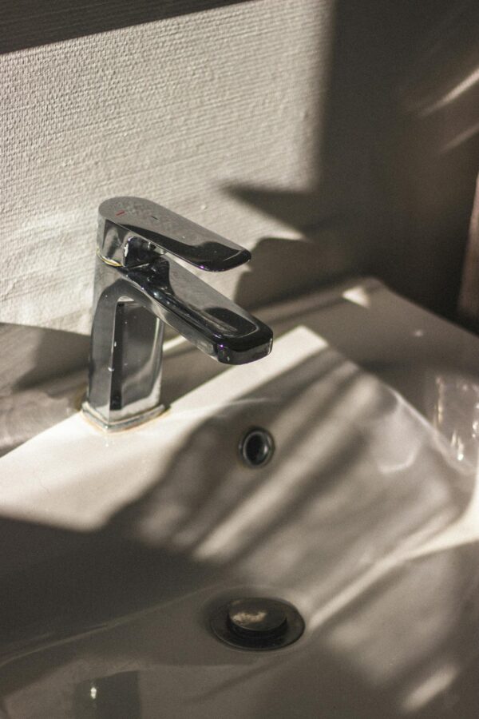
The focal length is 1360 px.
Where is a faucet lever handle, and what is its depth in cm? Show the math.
Pixel: (160, 236)
Opposite edges: (100, 223), (250, 258)
Span in pixels = sqrt((250 - 100)**2 + (258 - 223)**2) = 154 px
Real span ~ 9.2 cm
Distance from the camera = focal length * real span / span in pixels = 1360 * 9.2 / 154 = 81.2 cm
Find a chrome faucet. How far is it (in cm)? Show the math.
Pixel: (158, 303)
Opposite edges: (132, 424), (177, 215)
Span in pixels = sqrt((177 - 132)**2 + (424 - 215)**2) = 214 px
Real span ~ 13.0 cm
Distance from the camera = focal length * real span / span in pixels = 1360 * 13.0 / 214 = 82.6 cm
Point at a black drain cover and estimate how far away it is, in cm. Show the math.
Pixel: (258, 623)
Opposite edges: (211, 622), (303, 625)
Span in pixels = sqrt((303 - 211)**2 + (625 - 622)**2) = 92 px
Real span ~ 5.9 cm
Distance from the camera = focal length * real span / span in pixels = 1360 * 5.9 / 92 = 87.2 cm
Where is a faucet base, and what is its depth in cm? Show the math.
Pixel: (120, 423)
Opposite edges: (85, 419), (165, 411)
Span in pixels = sqrt((165 - 85)**2 + (419 - 411)**2) = 80 px
Real span ~ 5.3 cm
Distance from the camera = focal length * real span / span in pixels = 1360 * 5.3 / 80 = 90.1 cm
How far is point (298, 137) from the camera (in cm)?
99.5
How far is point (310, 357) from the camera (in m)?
0.990
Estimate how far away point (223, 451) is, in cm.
91.9
